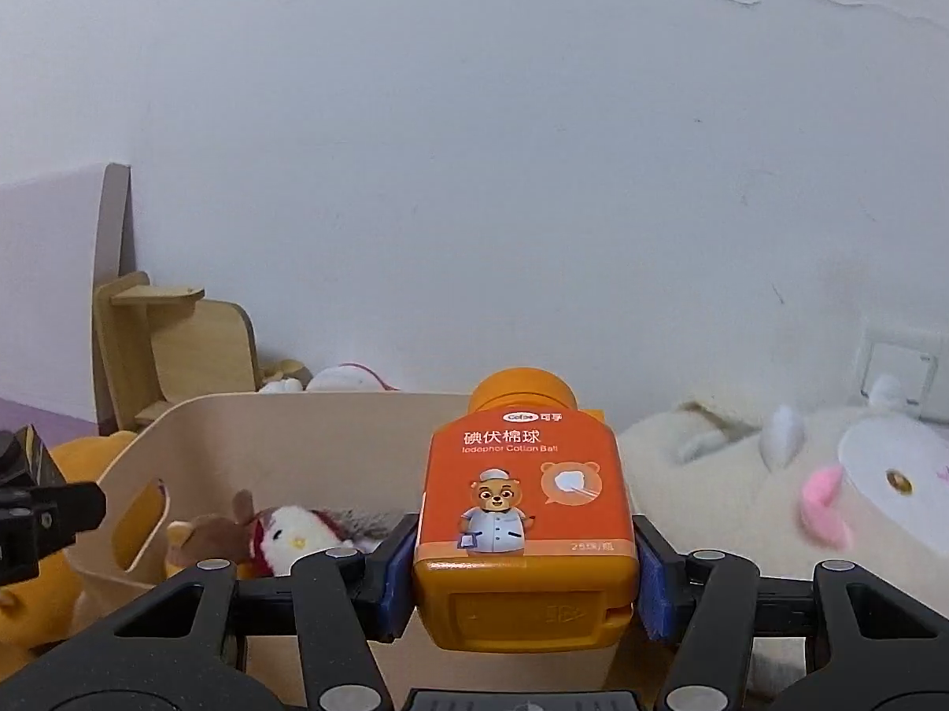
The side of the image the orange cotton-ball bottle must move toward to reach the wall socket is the right.
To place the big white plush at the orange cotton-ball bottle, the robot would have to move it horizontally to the left in the image.
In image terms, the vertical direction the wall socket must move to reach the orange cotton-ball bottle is down.
